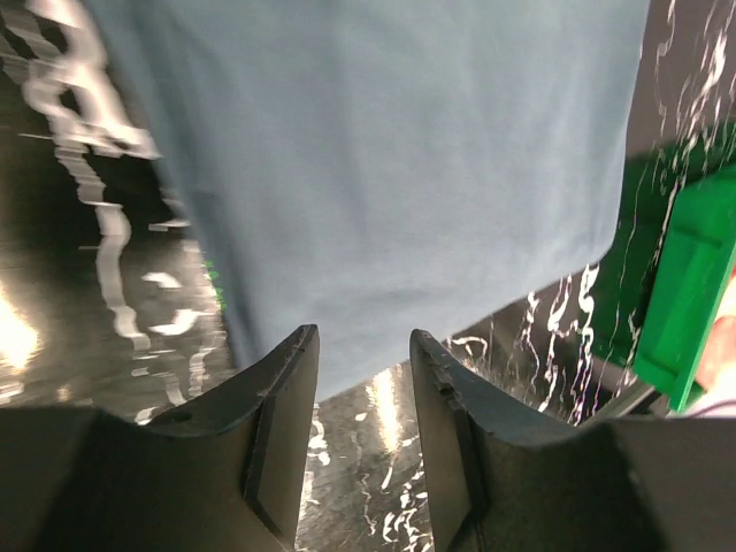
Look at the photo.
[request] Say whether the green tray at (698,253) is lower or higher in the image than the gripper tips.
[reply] The green tray at (698,253) is higher in the image.
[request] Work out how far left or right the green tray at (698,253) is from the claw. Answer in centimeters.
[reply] I'd say 29.5cm to the right.
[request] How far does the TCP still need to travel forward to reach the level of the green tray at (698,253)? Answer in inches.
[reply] The green tray at (698,253): 7.7in.
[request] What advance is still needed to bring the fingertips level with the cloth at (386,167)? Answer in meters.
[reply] Approximately 0.071m.
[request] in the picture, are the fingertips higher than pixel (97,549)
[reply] Yes.
